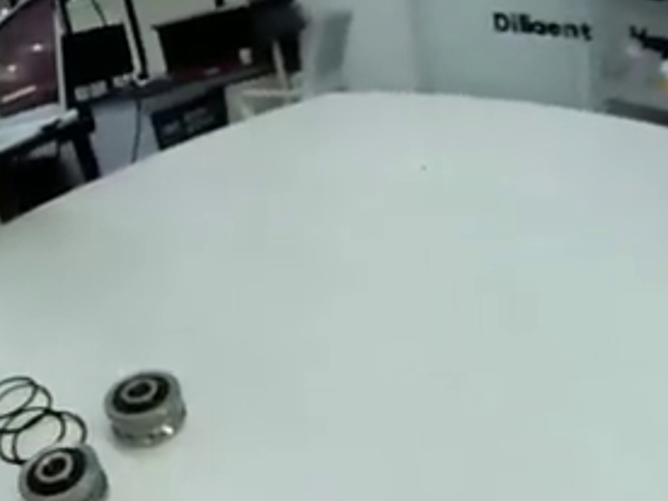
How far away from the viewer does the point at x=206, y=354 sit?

29.5 centimetres from the camera.

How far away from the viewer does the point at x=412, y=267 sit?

37.9 centimetres from the camera.

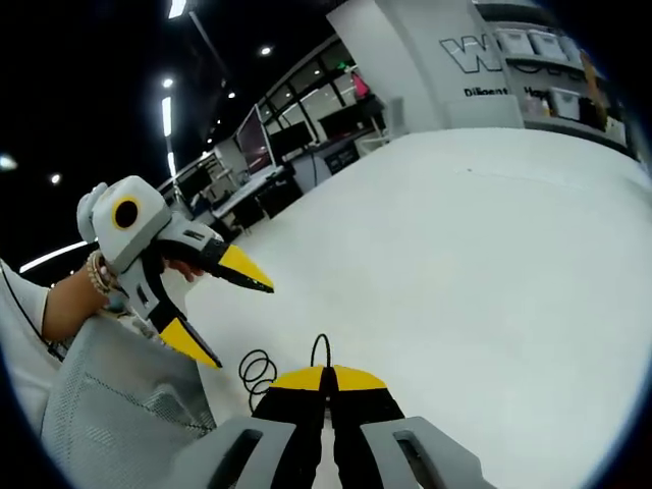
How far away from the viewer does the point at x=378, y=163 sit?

62.6 centimetres from the camera.

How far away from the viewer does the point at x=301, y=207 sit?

57.4 centimetres from the camera.

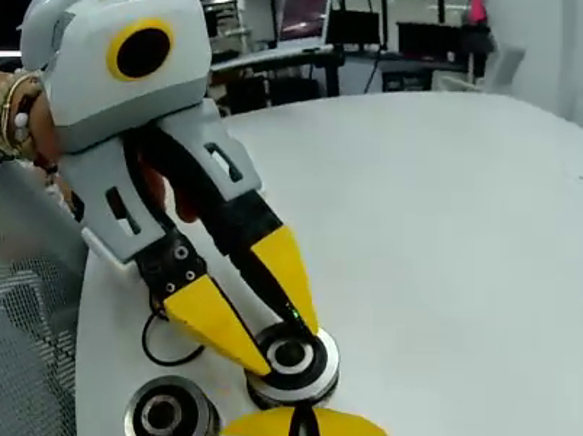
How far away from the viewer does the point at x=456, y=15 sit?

241.7 centimetres from the camera.

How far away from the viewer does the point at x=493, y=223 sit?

21.5 centimetres from the camera.

